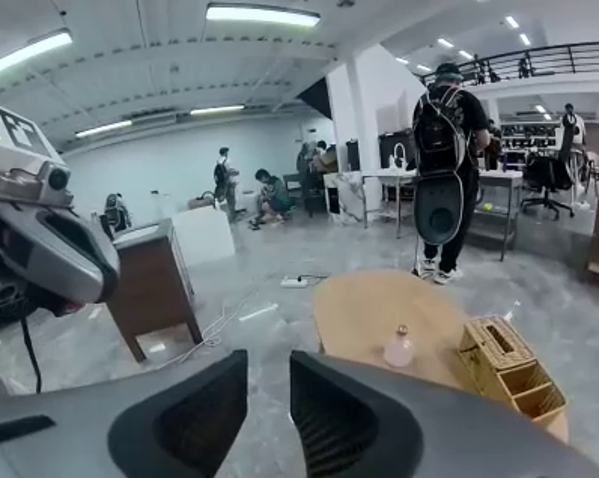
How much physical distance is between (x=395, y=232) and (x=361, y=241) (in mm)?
574

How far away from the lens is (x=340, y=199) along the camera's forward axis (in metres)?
3.75

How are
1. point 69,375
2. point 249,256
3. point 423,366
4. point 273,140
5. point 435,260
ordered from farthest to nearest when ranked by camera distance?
point 273,140
point 249,256
point 435,260
point 69,375
point 423,366

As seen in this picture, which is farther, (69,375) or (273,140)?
(273,140)

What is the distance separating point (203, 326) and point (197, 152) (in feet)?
16.81

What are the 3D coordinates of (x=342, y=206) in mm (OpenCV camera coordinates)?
(717, -538, 3782)

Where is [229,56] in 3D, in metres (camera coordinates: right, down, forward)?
(-0.945, -2.715, 2.739)

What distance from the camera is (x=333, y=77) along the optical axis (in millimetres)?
4028

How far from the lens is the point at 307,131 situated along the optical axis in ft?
20.83

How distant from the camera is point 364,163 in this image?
3.69 meters

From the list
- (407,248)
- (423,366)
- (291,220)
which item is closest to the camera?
(423,366)

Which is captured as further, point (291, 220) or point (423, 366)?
point (291, 220)

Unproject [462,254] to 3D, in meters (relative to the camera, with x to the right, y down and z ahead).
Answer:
(1.729, 0.152, 2.185)

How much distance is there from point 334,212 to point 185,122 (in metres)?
4.34

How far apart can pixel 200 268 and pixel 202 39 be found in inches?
126.58

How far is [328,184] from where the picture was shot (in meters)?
3.88

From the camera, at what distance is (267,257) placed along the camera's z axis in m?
2.81

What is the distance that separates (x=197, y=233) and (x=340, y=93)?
12.507ft

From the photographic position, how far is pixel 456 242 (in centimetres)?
163.2

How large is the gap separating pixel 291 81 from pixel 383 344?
560.3 centimetres

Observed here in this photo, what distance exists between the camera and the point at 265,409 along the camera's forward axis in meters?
0.92

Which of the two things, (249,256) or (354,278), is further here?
(249,256)

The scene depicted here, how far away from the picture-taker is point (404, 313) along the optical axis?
2.585 ft
